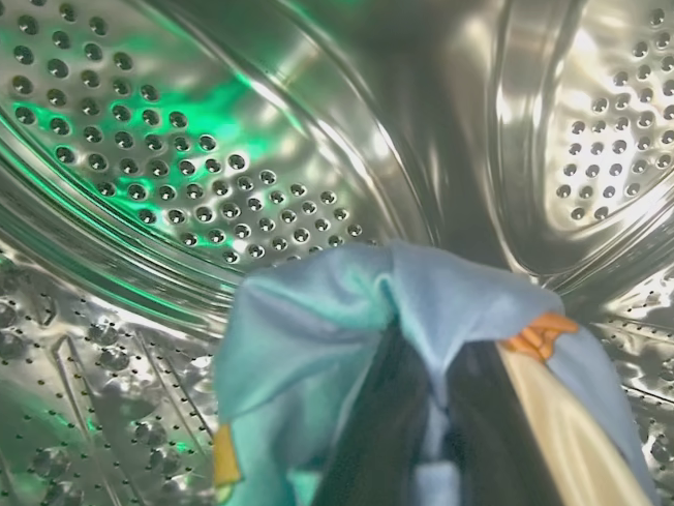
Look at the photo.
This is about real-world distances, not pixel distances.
Based on this photo, what's the distance between the spot at [141, 183] and the spot at [109, 180]?
1.7 centimeters
Compute the depth of the spot at [556, 160] in camera coordinates.
29.9 centimeters
Give an estimate of the distance between the spot at [104, 343] and the spot at [556, 160].
27.9 centimeters
How far away from the viewer does the spot at [251, 63] sit?
28.4 centimeters
Report the depth value at the spot at [109, 180].
32.4 centimeters
How far from the camera would you say the spot at [141, 183] is?
32.7 centimeters
Camera distance of the spot at [662, 10]?
24.4 centimeters
